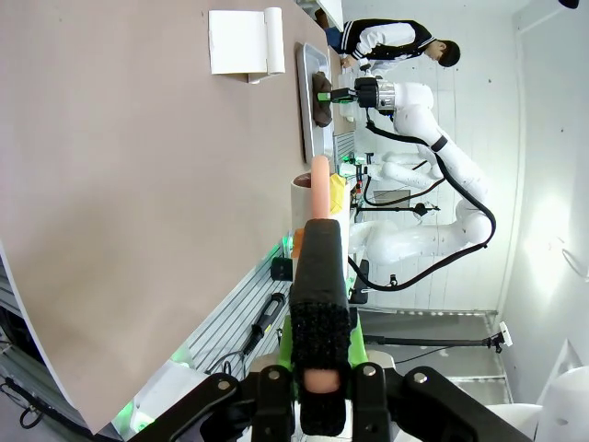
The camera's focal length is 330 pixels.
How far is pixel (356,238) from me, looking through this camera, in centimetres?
approx. 116.4 centimetres
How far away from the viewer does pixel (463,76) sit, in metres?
approx. 3.260 metres
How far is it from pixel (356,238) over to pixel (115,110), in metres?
approx. 0.980 metres
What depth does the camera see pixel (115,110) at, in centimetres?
approx. 27.9 centimetres
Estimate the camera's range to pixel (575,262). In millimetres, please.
approx. 2013 millimetres
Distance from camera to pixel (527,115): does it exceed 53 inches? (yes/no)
yes
